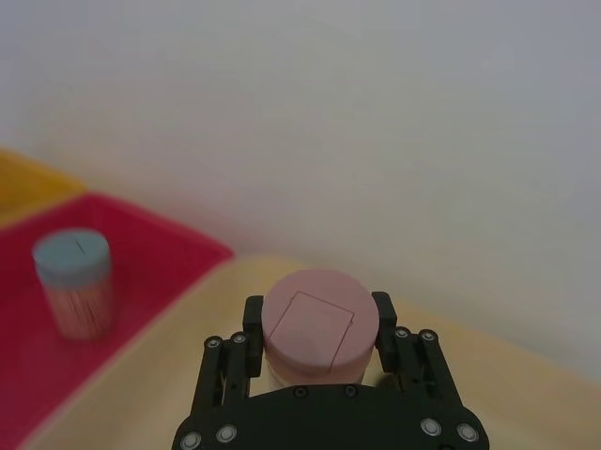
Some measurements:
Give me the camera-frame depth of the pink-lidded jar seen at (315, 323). Around 148 mm.
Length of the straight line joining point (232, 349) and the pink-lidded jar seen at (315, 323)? Around 34 mm.
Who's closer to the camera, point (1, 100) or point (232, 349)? Point (232, 349).
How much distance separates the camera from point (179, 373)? Around 284 mm.
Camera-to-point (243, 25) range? Around 310 mm.
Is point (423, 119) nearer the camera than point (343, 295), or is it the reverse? Point (343, 295).
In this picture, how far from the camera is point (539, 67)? Around 244 mm.
